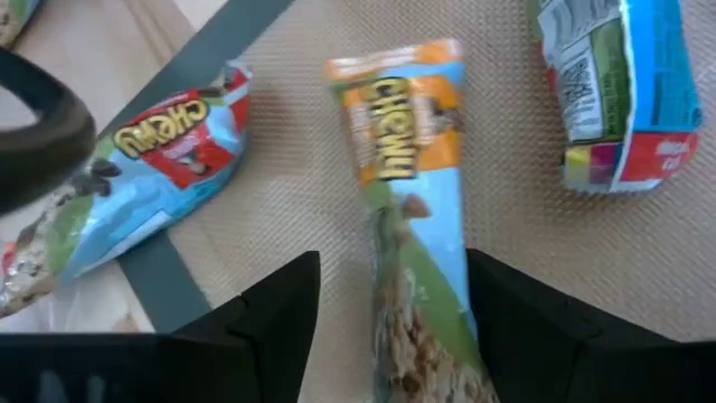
Query: Is the orange-labelled granola bar at (408,213) nearer the camera than the point at (294,180) is?
Result: yes
Query: Between the point at (365,310) and the orange-labelled granola bar at (408,213), how far is it?
Result: ~4.0 cm
Query: I'd like the distance from the camera to the point at (365,310).
Result: ~11.4 cm
